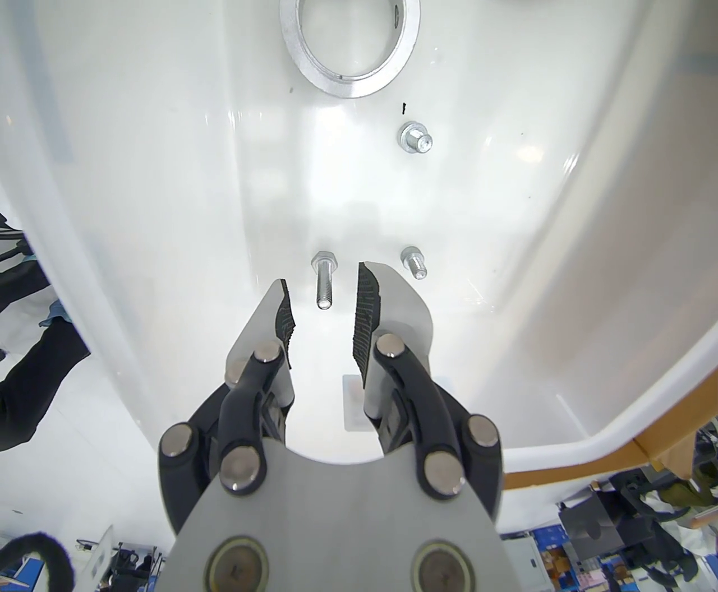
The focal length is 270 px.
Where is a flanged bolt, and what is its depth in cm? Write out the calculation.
Location: (415, 137)
Opposite edges: (415, 121), (415, 153)
Apparent span = 153 - 121 = 32 px
Actual span ≈ 1.4 cm
Depth = focal length * actual span / apparent span = 270 * 1.4 / 32 = 11.8 cm
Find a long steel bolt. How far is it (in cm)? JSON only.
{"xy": [324, 280], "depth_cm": 14.3}
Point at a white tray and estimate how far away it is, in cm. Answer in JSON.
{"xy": [567, 235], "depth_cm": 15.6}
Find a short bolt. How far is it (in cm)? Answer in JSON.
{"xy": [413, 263], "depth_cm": 15.2}
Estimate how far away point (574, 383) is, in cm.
13.2
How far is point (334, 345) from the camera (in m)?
0.204
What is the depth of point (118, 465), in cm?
192.0
